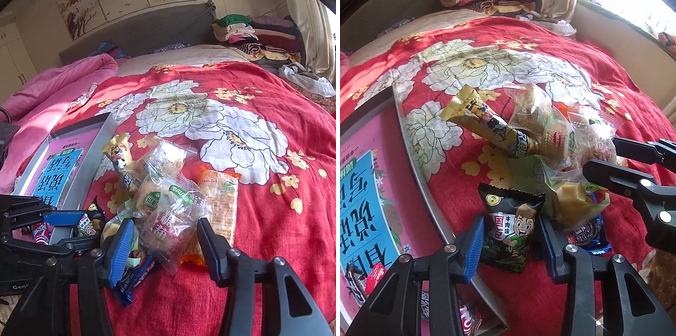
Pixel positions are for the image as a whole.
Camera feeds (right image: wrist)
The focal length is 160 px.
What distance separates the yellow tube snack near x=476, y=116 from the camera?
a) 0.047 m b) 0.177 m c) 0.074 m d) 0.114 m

d

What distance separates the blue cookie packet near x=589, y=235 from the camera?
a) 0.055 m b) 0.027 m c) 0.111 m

c

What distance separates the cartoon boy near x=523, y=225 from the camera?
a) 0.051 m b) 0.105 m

b

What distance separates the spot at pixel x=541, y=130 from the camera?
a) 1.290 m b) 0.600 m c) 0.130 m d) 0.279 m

c

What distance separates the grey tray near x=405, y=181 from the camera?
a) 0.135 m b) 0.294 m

a

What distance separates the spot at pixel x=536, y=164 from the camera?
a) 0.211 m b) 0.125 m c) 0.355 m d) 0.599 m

b

